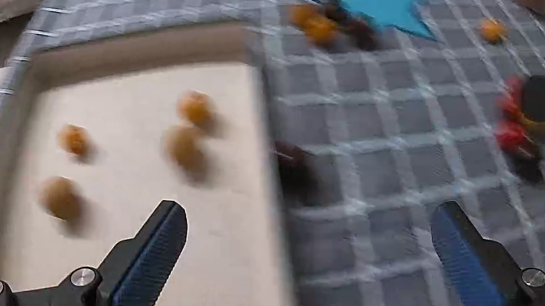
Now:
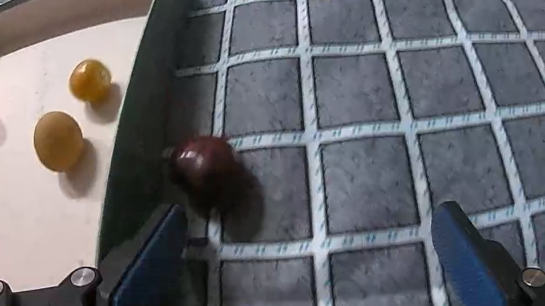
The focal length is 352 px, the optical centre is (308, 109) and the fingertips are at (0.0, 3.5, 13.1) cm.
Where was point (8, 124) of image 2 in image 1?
[102, 140]
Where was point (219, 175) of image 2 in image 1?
[299, 168]
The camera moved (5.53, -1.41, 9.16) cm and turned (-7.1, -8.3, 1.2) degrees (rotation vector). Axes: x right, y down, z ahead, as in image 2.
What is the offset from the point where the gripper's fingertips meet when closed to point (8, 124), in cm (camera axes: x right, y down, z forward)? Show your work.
Match in image 1: (102, 140)
Lens distortion: too large to triangulate
Estimated depth ≈ 15.4 cm
Right of the camera ≈ -18.0 cm
Down from the camera ≈ 0.9 cm
From the fingertips = (right, down, depth) - fingertips = (-18.0, 0.9, 15.4) - (0.0, 3.5, 13.1) = (-18.0, -2.6, 2.3) cm
Between the fingers? no
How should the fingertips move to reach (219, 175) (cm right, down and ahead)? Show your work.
Match in image 1: (299, 168)
Lens distortion: small
With the camera's turn undone = (299, 168) rotated by (7.1, 8.3, -1.2) degrees = (351, 124)
Parallax in x = 351 - 219 = 132 px
Pixels from centre = 351 - 308 = 43 px
Depth = (focal length * move right - pixels from centre * move ahead) / parallax = (352 * 5.53 - 43 * 9.16) / 132 = (1946.56 - 393.88) / 132 = 1552.68 / 132 = 11.8 cm
Right of the camera = (x - centre x) * depth / focal length = (219 - 308) * 11.8 / 352 = -3.0 cm
Down from the camera = (y - centre y) * depth / focal length = (175 - 109) * 11.8 / 352 = 2.2 cm
From the fingertips = (right, down, depth) - fingertips = (-3.0, 2.2, 11.8) - (0.0, 3.5, 13.1) = (-3.0, -1.3, -1.3) cm
Between the fingers? maybe
